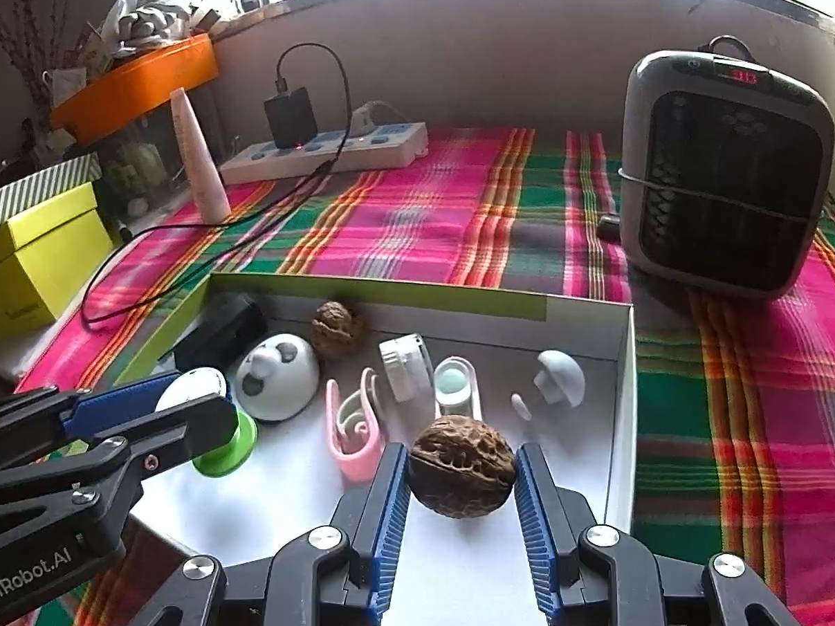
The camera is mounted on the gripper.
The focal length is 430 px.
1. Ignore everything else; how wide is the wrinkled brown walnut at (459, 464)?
Just about 29 millimetres.
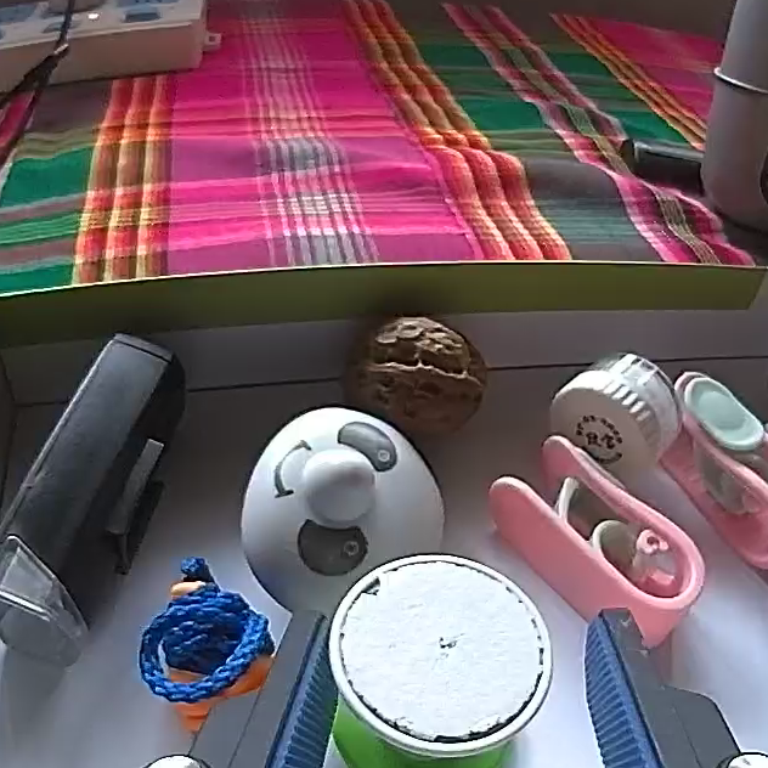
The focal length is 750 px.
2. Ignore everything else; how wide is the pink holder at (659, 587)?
Just about 25 millimetres.
